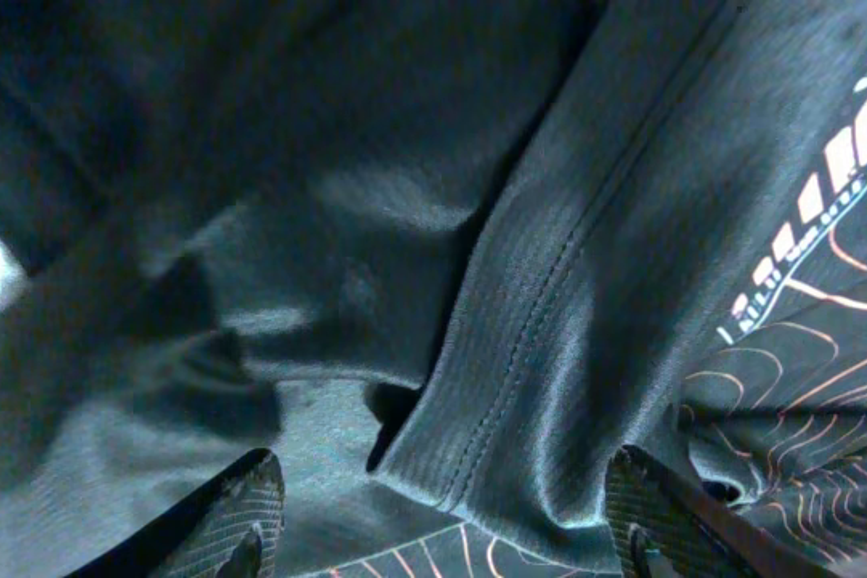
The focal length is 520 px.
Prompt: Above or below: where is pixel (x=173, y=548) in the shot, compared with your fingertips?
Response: below

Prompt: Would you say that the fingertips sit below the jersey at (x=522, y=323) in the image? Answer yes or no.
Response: yes

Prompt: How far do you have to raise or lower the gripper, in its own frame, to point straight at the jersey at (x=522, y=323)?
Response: 2.3 centimetres up

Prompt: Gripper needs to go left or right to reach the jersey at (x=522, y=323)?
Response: right

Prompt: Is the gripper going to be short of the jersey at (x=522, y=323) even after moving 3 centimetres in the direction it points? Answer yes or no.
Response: no

